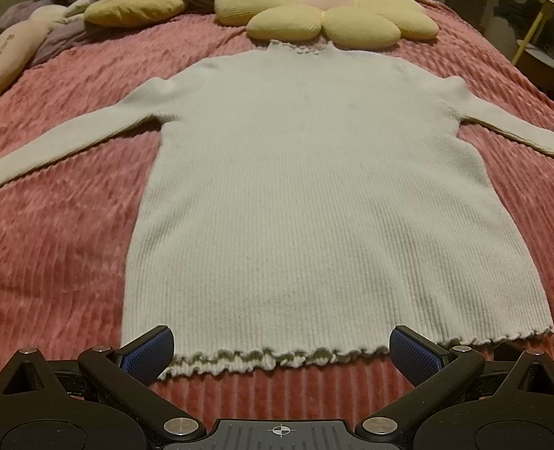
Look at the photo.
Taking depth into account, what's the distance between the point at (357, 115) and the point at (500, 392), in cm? 41.2 cm.
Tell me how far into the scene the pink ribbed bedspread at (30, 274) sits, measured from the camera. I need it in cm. 29.0 cm.
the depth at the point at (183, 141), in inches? 15.3 in.
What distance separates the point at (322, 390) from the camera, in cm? 22.5 cm.
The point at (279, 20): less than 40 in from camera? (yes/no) Yes.
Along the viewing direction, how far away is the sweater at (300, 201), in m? 0.324 m.
